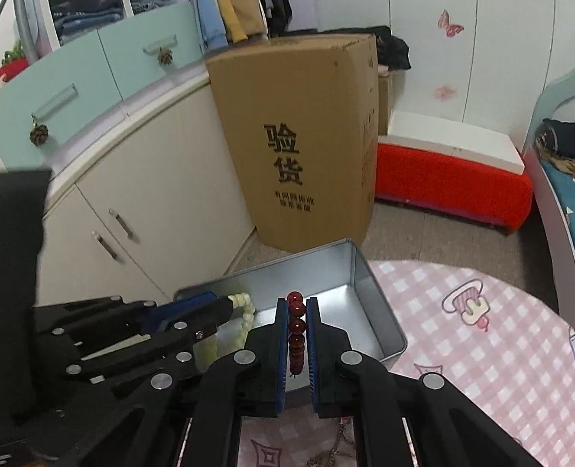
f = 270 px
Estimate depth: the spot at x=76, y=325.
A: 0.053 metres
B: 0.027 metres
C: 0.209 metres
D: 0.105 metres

D

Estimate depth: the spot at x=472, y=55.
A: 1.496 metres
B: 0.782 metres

B

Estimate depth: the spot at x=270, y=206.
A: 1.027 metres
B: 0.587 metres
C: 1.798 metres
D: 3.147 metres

A

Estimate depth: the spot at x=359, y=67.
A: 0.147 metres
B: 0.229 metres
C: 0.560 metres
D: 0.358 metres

C

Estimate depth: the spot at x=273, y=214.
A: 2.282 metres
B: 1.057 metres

B

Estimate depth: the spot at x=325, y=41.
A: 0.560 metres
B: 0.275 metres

A

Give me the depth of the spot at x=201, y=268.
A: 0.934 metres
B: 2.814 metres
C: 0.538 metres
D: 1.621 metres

A

